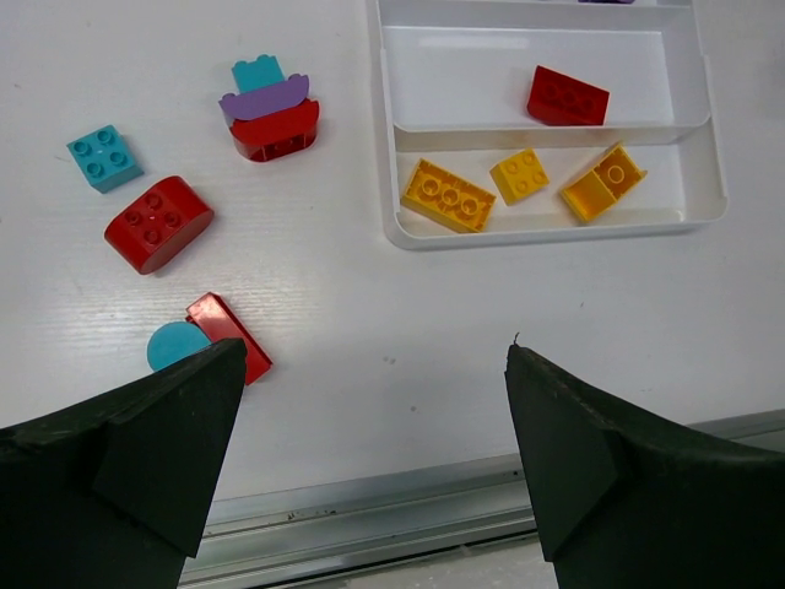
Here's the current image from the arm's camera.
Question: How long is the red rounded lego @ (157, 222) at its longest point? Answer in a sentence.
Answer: Judging from the image, the red rounded lego @ (157, 222) is about 0.060 m long.

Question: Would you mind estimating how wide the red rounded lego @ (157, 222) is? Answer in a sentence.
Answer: Side to side, the width of the red rounded lego @ (157, 222) is about 0.042 m.

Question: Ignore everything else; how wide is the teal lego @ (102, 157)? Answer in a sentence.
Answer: The teal lego @ (102, 157) measures 0.033 m across.

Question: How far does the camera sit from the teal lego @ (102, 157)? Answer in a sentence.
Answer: The image puts the teal lego @ (102, 157) at a depth of 0.312 m.

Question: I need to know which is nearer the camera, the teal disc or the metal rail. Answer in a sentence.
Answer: Between the metal rail and the teal disc, the nearer to the camera turns out to be the teal disc.

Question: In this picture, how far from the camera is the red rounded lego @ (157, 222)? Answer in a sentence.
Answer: The red rounded lego @ (157, 222) sits 0.299 m from the camera.

